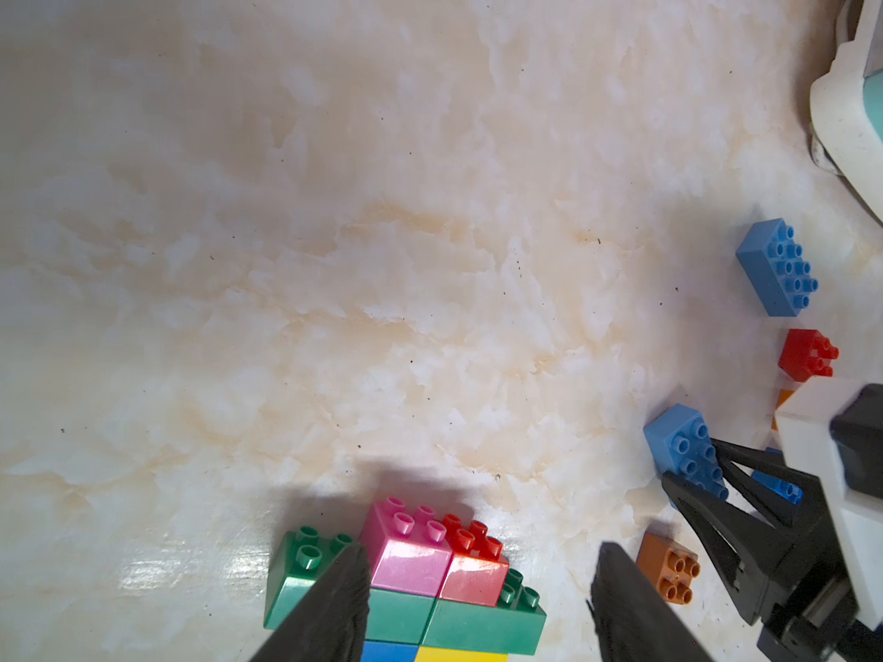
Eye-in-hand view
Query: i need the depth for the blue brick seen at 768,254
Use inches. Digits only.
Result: 10.9
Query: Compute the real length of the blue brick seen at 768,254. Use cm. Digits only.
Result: 6.8
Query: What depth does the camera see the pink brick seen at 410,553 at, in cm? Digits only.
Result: 16.4
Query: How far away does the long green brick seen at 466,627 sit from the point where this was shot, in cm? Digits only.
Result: 17.7
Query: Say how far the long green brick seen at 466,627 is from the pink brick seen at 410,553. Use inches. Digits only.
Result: 1.8
